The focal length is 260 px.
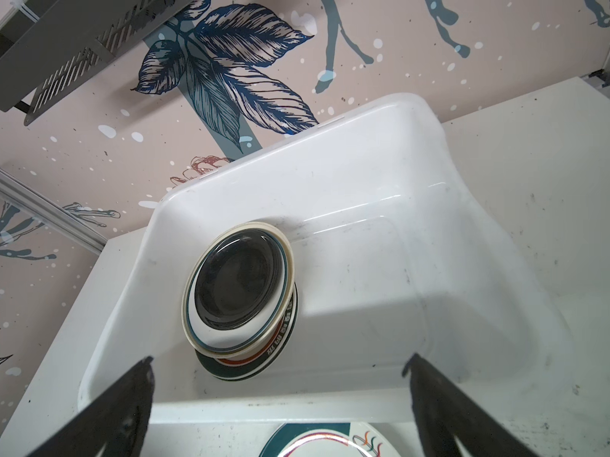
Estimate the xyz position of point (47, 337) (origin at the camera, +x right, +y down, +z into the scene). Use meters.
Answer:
(-0.672, 0.266, 0.613)

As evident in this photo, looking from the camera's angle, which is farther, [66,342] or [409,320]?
[66,342]

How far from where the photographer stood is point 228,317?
1.144 ft

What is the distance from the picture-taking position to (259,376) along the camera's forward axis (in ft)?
1.123

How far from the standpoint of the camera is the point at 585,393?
0.241 meters

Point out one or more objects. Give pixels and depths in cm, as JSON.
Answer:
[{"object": "plastic bin", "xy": [274, 412], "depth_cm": 18.0}]

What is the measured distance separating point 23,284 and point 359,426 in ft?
2.729

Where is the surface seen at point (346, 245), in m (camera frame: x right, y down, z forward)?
(0.062, 0.024, 0.408)

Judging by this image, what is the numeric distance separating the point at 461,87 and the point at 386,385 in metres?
0.449

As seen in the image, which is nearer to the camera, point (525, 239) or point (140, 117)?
point (525, 239)

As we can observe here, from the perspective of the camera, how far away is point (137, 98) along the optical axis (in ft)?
1.510

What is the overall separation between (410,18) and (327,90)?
0.148 meters

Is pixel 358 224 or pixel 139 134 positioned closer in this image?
pixel 358 224

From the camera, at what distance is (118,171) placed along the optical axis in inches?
22.91

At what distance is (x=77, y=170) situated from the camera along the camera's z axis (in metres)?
0.576

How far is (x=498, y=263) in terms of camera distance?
0.597ft

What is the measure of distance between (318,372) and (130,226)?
694 mm

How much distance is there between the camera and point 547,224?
0.319 metres
